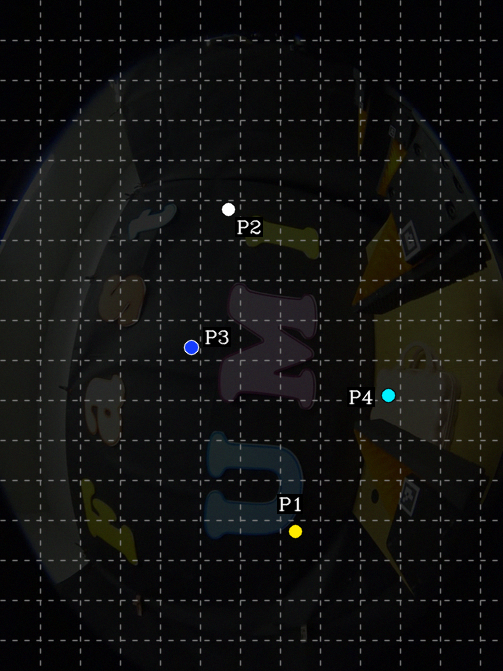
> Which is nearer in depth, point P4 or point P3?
That would be point P4.
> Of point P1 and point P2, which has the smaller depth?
Closer: point P1
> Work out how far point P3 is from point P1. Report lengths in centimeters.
The distance is about 69.0 centimeters.
